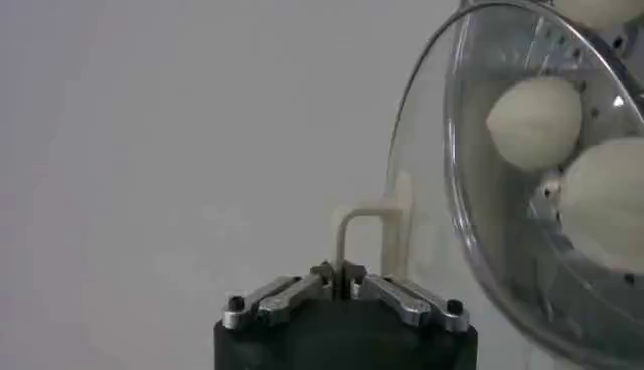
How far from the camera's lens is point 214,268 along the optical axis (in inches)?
19.96

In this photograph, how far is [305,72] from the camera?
0.474m

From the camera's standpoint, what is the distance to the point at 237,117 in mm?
478

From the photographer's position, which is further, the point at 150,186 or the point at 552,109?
the point at 150,186

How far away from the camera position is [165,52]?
0.463m

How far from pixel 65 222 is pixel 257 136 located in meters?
0.317

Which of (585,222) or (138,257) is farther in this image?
(138,257)

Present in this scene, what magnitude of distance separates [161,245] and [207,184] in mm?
120

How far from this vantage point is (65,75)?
463 mm

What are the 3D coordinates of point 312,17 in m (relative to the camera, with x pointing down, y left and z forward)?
(-0.236, 0.010, 0.464)

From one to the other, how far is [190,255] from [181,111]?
0.216 metres

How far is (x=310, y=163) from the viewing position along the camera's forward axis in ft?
1.611

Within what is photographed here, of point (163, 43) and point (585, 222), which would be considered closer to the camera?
point (585, 222)

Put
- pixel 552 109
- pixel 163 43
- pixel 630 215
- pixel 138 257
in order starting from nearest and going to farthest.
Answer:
pixel 630 215, pixel 552 109, pixel 163 43, pixel 138 257

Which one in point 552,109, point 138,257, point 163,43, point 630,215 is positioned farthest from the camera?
point 138,257

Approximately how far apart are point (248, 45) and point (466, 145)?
0.326 meters

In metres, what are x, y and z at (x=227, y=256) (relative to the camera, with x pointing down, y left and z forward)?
(0.109, 0.140, 0.505)

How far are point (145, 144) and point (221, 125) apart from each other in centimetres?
11.5

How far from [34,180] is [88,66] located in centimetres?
18.7

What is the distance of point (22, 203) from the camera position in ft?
1.614

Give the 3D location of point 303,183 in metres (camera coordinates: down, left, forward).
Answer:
(-0.003, 0.024, 0.495)

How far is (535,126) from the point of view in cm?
24.3

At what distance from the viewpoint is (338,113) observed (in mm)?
483
